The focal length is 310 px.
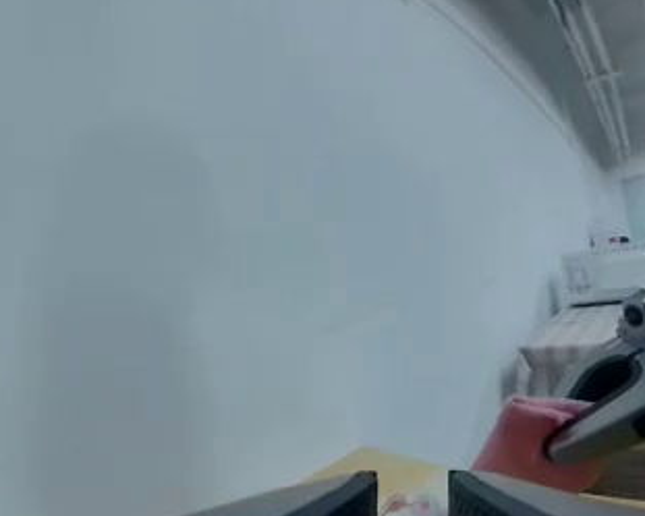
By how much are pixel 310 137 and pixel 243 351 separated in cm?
42.3

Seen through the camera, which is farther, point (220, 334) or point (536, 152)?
point (536, 152)

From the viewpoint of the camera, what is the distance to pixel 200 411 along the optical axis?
414 millimetres

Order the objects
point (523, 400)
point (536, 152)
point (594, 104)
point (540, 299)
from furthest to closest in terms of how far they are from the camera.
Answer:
1. point (594, 104)
2. point (536, 152)
3. point (540, 299)
4. point (523, 400)

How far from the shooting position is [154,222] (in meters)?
0.452

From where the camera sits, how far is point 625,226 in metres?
3.440

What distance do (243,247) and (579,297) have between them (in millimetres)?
1370

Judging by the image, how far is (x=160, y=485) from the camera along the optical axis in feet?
1.157

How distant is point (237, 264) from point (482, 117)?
3.800 ft

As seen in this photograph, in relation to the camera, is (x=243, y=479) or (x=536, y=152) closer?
(x=243, y=479)

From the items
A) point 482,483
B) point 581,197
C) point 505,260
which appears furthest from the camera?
point 581,197

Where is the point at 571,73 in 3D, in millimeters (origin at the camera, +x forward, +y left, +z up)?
(2592, -2538, 2236)

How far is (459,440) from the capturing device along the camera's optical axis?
67.1 cm

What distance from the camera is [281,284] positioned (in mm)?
533

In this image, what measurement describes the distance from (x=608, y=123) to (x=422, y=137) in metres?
4.122

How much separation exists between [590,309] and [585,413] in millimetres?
1263

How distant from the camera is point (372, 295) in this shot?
632mm

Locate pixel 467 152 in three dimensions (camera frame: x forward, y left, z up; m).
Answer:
(0.998, -0.479, 0.386)

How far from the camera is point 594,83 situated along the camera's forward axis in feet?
7.394

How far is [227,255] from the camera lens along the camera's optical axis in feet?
1.633

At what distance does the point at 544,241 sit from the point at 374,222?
1.157 m

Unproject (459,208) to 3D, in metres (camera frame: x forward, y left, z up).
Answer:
(0.889, -0.404, 0.163)

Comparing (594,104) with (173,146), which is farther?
(594,104)
